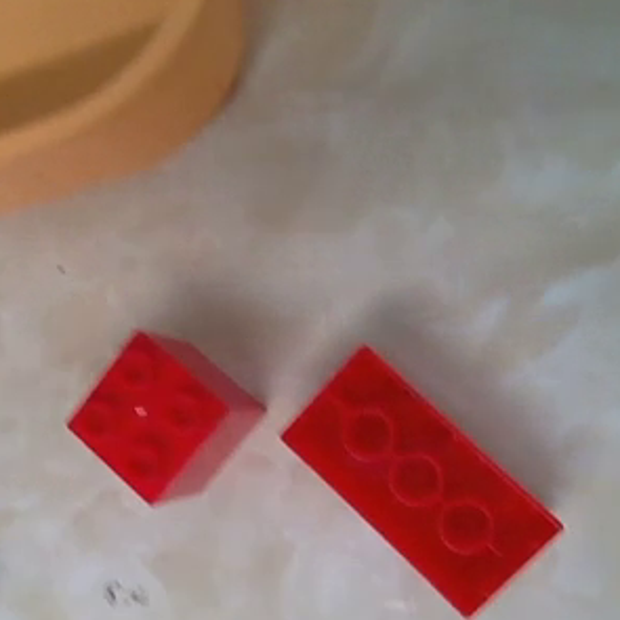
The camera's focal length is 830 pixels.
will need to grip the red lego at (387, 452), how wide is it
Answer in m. 0.031 m
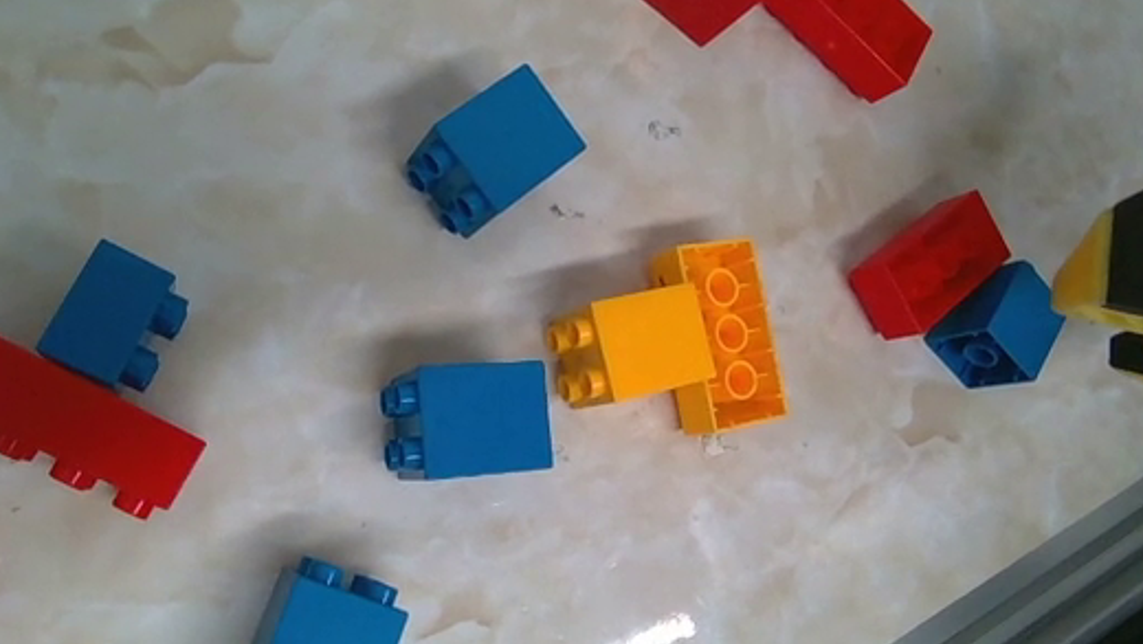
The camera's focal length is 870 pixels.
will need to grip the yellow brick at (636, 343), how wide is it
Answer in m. 0.030 m
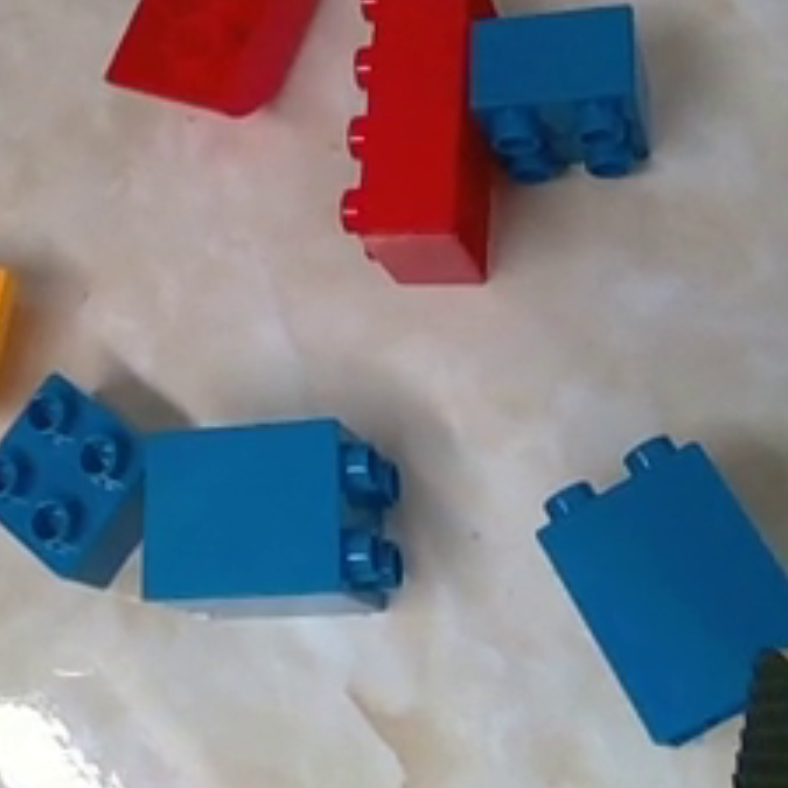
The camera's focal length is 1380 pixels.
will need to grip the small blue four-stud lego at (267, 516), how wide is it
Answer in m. 0.045 m
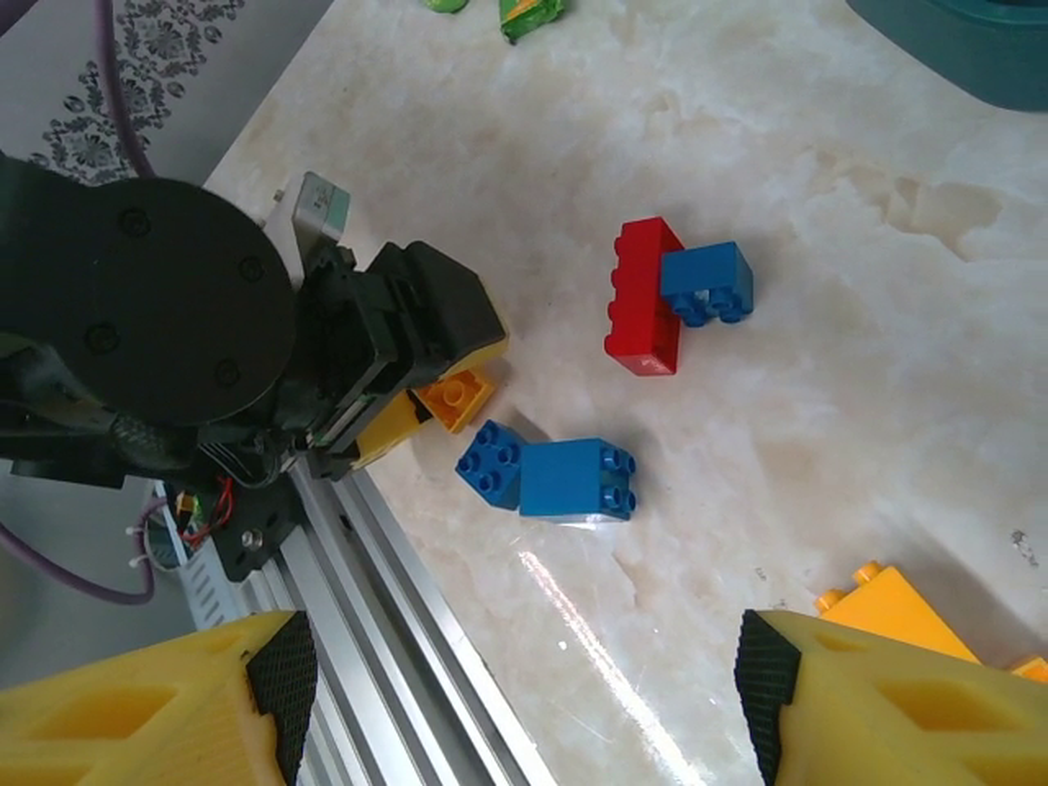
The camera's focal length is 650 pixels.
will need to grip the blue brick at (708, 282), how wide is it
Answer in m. 0.039 m
